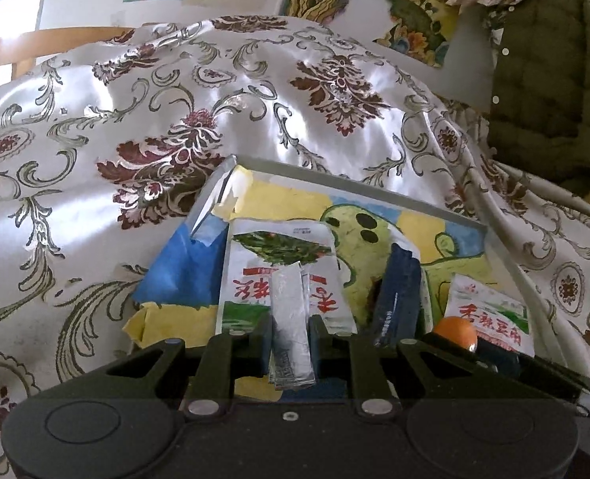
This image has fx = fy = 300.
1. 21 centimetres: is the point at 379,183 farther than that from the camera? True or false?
True.
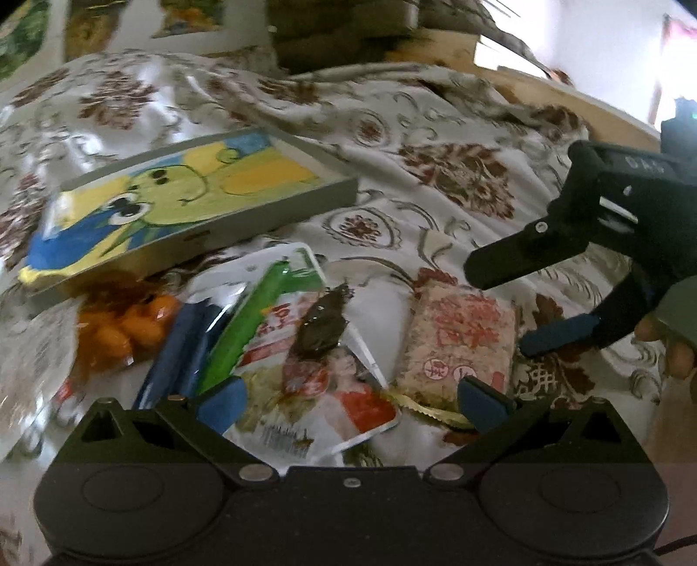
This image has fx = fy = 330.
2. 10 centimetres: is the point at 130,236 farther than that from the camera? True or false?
True.
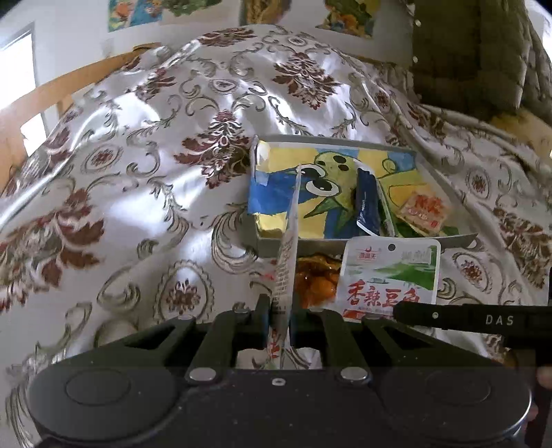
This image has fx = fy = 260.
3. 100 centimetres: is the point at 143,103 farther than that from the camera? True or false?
False.
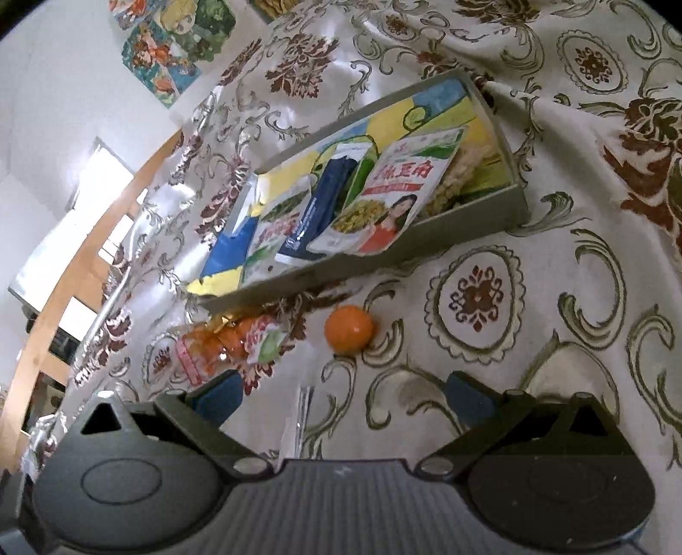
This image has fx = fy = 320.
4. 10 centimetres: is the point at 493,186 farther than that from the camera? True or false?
True.
